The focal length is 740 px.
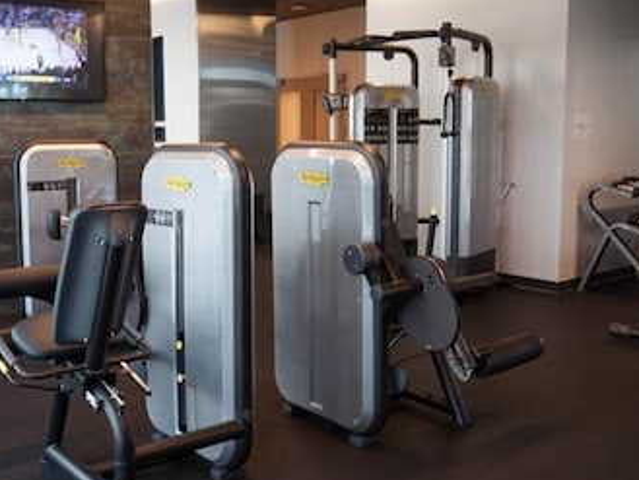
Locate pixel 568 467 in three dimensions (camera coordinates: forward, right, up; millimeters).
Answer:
(3072, 981, -901)

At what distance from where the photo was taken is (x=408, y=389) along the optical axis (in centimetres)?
370

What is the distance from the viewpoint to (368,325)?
10.0ft

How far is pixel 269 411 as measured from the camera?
363 centimetres

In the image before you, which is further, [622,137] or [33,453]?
[622,137]

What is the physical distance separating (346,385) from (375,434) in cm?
24

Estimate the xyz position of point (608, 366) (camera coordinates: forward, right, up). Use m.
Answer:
(4.40, 1.64, -0.72)

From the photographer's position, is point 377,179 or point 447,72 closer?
point 377,179

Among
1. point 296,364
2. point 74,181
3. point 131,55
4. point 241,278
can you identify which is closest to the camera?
point 241,278

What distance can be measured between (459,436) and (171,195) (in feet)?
5.45

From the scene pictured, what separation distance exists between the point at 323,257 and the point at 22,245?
2.15 metres

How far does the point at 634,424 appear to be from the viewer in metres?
3.55

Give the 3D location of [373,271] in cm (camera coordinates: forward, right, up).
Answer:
(294, 21, -12)

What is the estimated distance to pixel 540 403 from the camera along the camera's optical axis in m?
3.78

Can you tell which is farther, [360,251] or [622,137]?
[622,137]

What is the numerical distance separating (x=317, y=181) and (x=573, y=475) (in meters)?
1.54

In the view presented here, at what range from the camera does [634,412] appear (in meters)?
3.69

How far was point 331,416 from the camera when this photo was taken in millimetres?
3296

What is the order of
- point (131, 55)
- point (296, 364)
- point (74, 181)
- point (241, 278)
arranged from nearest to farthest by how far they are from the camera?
point (241, 278)
point (296, 364)
point (74, 181)
point (131, 55)

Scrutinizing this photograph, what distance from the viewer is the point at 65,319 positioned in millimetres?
2410

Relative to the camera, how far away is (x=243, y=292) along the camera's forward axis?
2.71 meters

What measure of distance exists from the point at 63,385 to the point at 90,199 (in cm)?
228

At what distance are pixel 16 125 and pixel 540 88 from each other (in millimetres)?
4262
